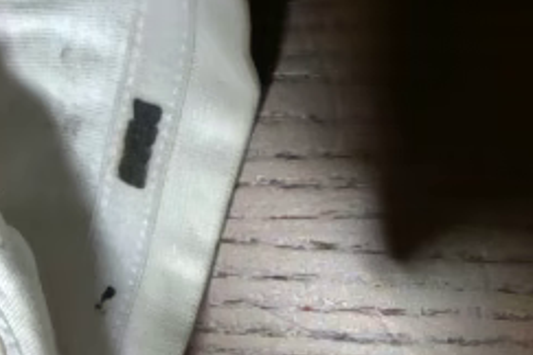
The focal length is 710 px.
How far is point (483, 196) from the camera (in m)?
0.107
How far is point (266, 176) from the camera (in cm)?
11.1
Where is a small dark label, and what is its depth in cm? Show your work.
Location: (141, 143)
Endpoints: (129, 183), (148, 102)
Span in the image = √((148 - 129)² + (183 - 102)²) = 83 px
Physical span ≈ 1.3 cm
Distance = focal length × physical span / span in the image = 710 × 1.3 / 83 = 11.1 cm
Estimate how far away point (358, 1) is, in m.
0.099
